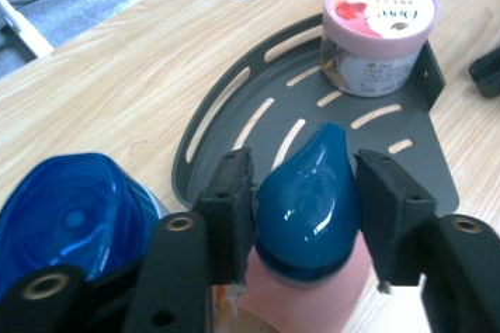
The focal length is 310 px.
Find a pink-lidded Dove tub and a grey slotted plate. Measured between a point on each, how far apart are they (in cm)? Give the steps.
Pink-lidded Dove tub: pixel (377, 25), depth ≈ 24.6 cm
Grey slotted plate: pixel (402, 128), depth ≈ 28.0 cm
Offset in the image plane ≈ 8.7 cm
Depth offset = 28.0 − 24.6 = 3.4 cm
Distance = √(offset in the image plane² + depth offset²) = √(8.7² + 3.4²) = 9.3 cm
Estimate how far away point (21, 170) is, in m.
0.274
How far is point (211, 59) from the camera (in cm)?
33.6
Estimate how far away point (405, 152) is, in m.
0.266
